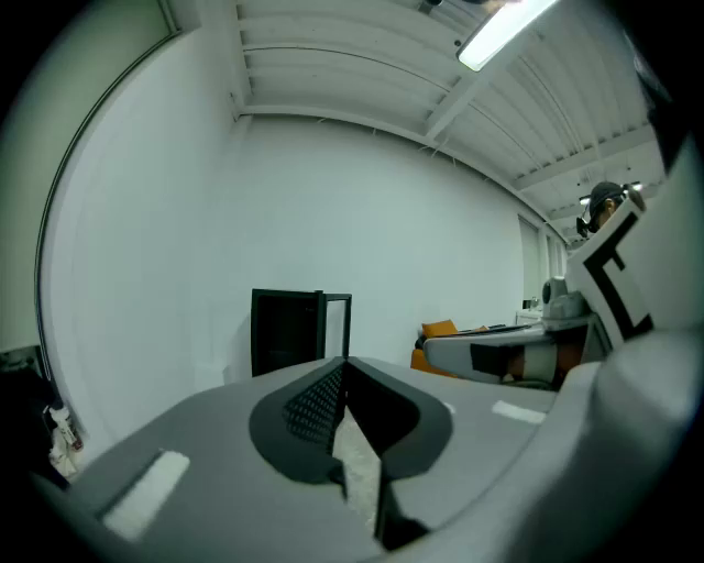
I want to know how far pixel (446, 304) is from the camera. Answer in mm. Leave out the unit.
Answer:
1579
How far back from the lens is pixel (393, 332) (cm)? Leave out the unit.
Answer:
143.0
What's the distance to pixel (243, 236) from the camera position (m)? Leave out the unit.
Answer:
1.146
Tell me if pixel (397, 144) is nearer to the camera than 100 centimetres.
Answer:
no
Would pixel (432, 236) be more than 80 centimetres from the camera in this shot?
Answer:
yes
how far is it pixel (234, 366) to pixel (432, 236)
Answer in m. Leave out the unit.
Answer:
2.159
